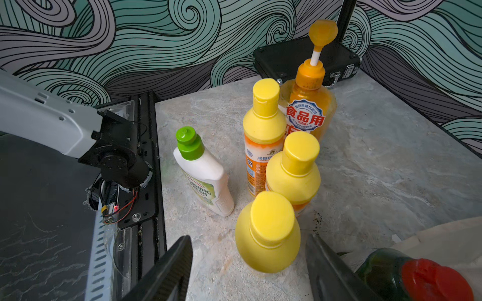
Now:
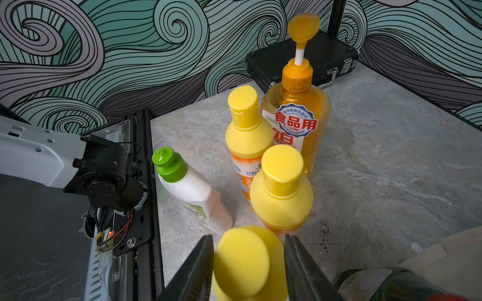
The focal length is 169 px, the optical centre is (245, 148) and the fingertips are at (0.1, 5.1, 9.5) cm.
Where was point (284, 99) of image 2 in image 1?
[295, 95]
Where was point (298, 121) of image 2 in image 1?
[307, 116]
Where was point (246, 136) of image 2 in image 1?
[265, 124]
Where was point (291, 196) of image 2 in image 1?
[305, 175]
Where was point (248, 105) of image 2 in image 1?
[271, 96]
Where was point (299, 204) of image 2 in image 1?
[310, 183]
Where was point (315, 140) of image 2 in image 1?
[319, 136]
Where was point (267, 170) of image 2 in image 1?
[290, 150]
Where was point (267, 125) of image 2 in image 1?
[282, 116]
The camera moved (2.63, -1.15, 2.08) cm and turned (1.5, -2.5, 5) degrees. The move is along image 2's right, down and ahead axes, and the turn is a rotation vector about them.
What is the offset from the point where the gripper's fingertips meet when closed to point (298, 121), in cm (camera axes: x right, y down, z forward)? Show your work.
Match in image 1: (307, 116)
Lens distortion: small
Corrected for the turn = (307, 116) rotated by (-1.5, 2.5, -5) degrees = (312, 114)
Shift in x = 312 - 298 = 14 px
Pixels from centre = 312 - 245 = 67 px
Depth = (focal length * move right - pixels from centre * move ahead) / shift = (169 * 2.63 - 67 * 2.08) / 14 = (444.47 - 139.36) / 14 = 305.11 / 14 = 21.8 cm
Right of the camera ≈ 6.8 cm
Down from the camera ≈ -3.3 cm
Offset = (right, down, depth) - fingertips = (6.8, -3.3, 21.8) - (0.1, 5.1, 9.5) = (6.7, -8.4, 12.3) cm
If I closed now, would that point be between the fingertips? no
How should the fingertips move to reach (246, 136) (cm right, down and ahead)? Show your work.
Match in image 1: (265, 124)
Lens distortion: small
Corrected for the turn = (265, 124) rotated by (-1.5, 2.5, -5) degrees = (270, 126)
Shift in x = 270 - 246 = 24 px
Pixels from centre = 270 - 245 = 25 px
Depth = (focal length * move right - pixels from centre * move ahead) / shift = (169 * 2.63 - 25 * 2.08) / 24 = (444.47 - 52) / 24 = 392.47 / 24 = 16.4 cm
Right of the camera = (x - centre x) * depth / focal length = (246 - 245) * 16.4 / 169 = 0.1 cm
Down from the camera = (y - centre y) * depth / focal length = (136 - 148) * 16.4 / 169 = -1.2 cm
Offset = (right, down, depth) - fingertips = (0.1, -1.2, 16.4) - (0.1, 5.1, 9.5) = (0.0, -6.3, 6.9) cm
If I closed now, would that point be between the fingertips? no
